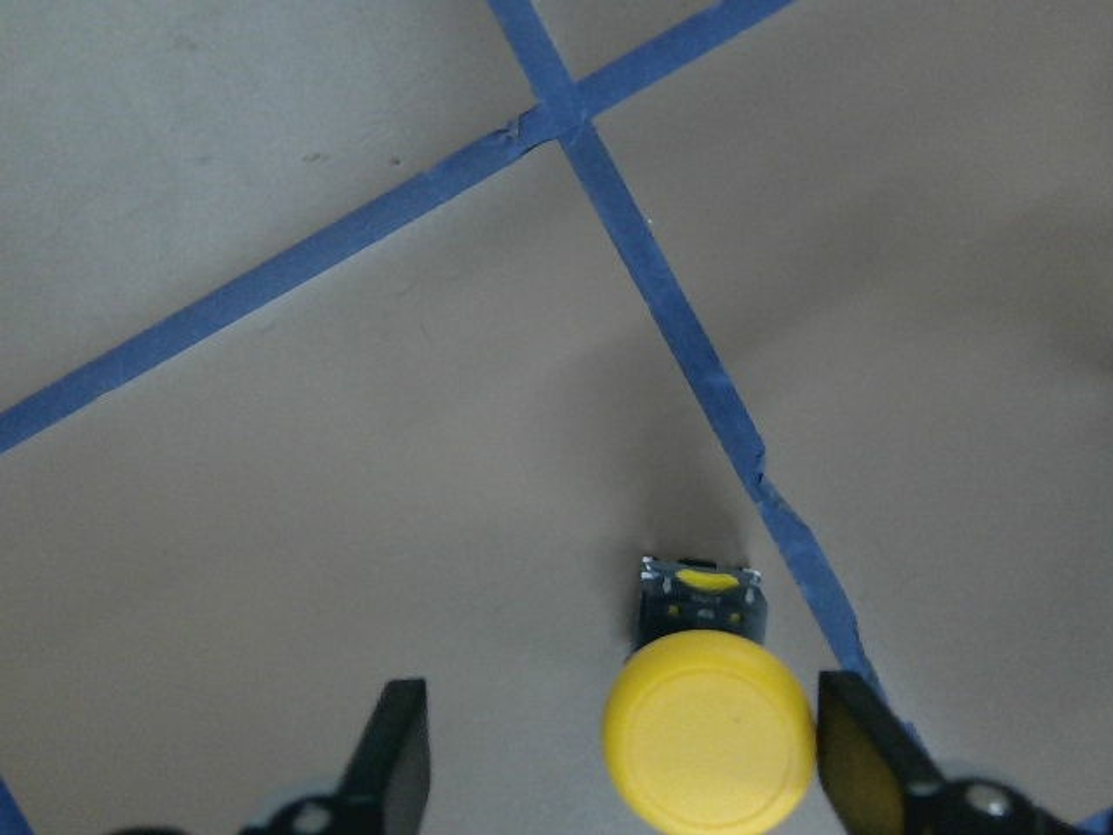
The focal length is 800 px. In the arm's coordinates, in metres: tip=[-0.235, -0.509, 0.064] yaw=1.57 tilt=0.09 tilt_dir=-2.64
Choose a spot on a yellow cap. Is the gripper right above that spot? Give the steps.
Yellow cap: pixel (708, 734)
Going straight down, the gripper lands at: (620, 707)
Error right in the image ≈ 0.017 m
Error up in the image ≈ -0.004 m
Image right, in the arm's axes = (cos(yaw), sin(yaw)) = (cos(1.57), sin(1.57)) = (0.001, 1.000)
Image up, in the arm's axes = (-sin(yaw), cos(yaw)) = (-1.000, 0.001)
Move = error right × image right + error up × image up = 0.017 × (0.001, 1.000) + (-0.004) × (-1.000, 0.001) = (0.004, 0.017) m
Target = tip + move = (-0.235, -0.509) + (0.004, 0.017) = (-0.231, -0.492) m
Length of the move = √(0.004² + 0.017²) = 0.017 m
Lined up (within 0.02 m)? 0.017 < 0.02, so yes
